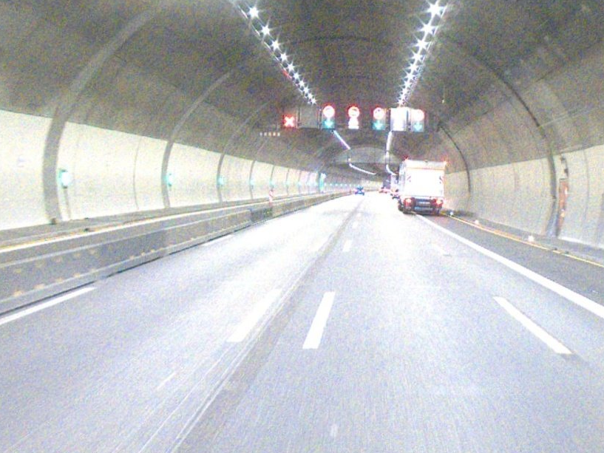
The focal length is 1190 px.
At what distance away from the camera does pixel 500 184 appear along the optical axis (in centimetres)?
6581

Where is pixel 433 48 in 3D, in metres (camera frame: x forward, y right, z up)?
(51.30, 5.71, 7.35)

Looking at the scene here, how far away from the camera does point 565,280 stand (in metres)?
21.1

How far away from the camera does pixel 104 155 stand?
43.7 m

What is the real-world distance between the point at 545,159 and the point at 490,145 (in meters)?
18.1

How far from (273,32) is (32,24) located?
22677mm

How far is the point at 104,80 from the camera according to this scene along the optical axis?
38631mm

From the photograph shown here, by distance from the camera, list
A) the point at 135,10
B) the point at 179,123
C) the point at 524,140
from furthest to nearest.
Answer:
1. the point at 179,123
2. the point at 524,140
3. the point at 135,10

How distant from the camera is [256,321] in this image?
13.7m

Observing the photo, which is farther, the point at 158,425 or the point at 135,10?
the point at 135,10

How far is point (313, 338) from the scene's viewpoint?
12.2 metres

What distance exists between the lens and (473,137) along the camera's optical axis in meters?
72.0

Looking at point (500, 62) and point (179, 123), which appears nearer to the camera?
point (500, 62)

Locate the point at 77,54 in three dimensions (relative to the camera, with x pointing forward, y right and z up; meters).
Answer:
(33.97, -6.27, 4.62)

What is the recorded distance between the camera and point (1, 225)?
1232 inches

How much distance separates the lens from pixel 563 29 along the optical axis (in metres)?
31.3

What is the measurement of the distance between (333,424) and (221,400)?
119 cm

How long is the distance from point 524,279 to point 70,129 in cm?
2057

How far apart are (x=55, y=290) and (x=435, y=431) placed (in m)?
9.71

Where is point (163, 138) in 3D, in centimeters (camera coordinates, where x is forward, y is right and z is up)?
(5415, -616, 379)

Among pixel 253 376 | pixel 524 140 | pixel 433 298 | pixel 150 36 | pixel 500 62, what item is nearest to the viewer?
pixel 253 376

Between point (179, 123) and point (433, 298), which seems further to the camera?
point (179, 123)

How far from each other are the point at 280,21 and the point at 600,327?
3526cm
